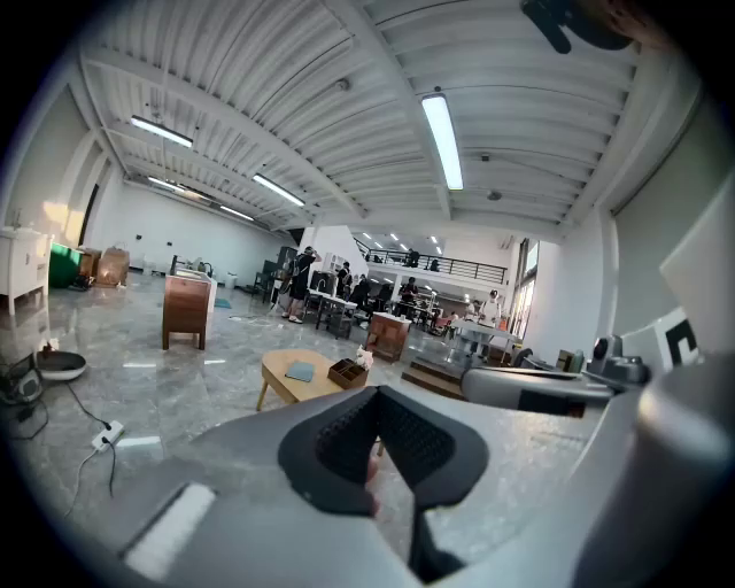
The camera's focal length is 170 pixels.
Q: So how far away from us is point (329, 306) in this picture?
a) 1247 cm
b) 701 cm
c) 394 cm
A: c
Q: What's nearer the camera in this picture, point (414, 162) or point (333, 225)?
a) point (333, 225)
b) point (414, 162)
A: b
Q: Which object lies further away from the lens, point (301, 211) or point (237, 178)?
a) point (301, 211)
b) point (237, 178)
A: a
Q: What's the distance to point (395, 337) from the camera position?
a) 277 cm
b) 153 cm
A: a
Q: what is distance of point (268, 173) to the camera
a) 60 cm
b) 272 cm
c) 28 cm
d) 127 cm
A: b
